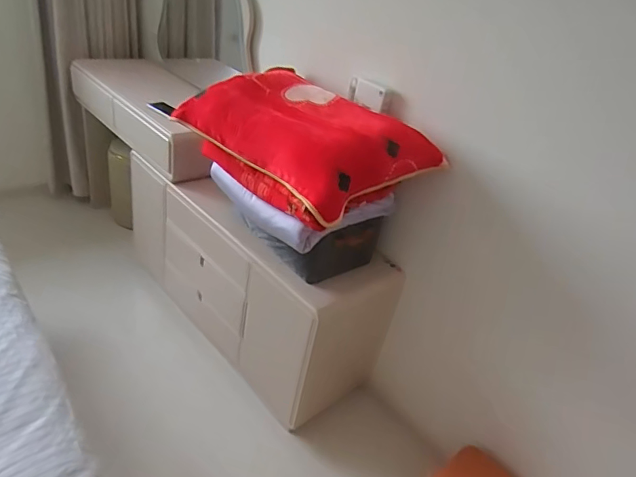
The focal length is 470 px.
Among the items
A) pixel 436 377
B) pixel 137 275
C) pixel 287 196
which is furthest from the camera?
pixel 137 275

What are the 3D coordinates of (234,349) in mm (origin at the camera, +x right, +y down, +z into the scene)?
(-310, 416, 1752)

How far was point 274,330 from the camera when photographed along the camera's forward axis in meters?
1.733

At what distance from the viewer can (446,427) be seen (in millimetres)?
1812

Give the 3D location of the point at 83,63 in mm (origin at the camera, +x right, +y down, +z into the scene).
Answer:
(-1185, -884, 2367)

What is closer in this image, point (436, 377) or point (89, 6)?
point (436, 377)

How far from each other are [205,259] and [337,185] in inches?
32.77

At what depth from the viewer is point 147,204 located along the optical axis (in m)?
2.059

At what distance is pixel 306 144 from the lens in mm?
1182

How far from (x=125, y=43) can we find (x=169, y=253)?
1.306 metres

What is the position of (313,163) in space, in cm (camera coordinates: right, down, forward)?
(-1.1, -18.0, 113.0)

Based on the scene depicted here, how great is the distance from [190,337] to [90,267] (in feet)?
1.823

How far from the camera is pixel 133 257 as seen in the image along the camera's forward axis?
7.415 feet

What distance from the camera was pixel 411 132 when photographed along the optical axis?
1.320 m

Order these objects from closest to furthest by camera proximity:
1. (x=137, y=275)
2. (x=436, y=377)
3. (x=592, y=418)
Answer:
(x=592, y=418)
(x=436, y=377)
(x=137, y=275)

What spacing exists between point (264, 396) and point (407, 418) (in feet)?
1.857

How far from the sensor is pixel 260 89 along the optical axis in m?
1.431

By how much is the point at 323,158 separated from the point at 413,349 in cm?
98.7

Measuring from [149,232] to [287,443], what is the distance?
1.081 m

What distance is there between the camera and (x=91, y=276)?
202.1 cm

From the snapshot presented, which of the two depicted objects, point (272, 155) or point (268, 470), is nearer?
point (272, 155)

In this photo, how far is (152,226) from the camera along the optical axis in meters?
2.046

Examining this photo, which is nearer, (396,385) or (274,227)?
(274,227)
